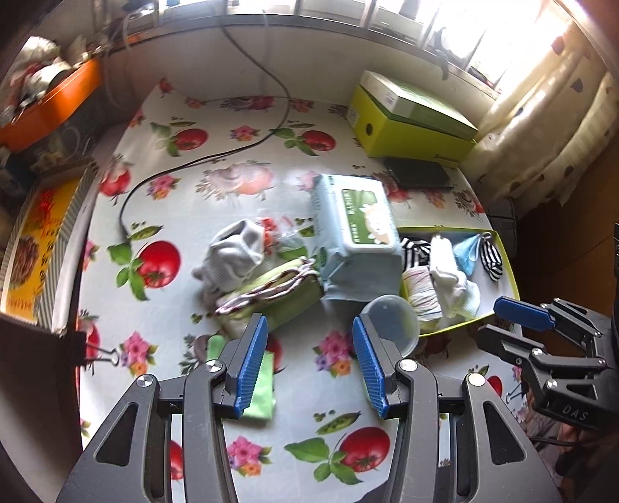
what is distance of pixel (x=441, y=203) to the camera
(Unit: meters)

It's roughly 0.413 m from the lens.

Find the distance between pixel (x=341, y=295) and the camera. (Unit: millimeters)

264 mm or so.

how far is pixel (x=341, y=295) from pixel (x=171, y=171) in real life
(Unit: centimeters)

Straight line: 32.8 cm.

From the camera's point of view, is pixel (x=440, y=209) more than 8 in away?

yes

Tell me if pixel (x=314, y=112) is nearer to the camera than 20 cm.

no

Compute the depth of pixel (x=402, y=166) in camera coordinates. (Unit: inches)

I'd estimate 16.5 in.

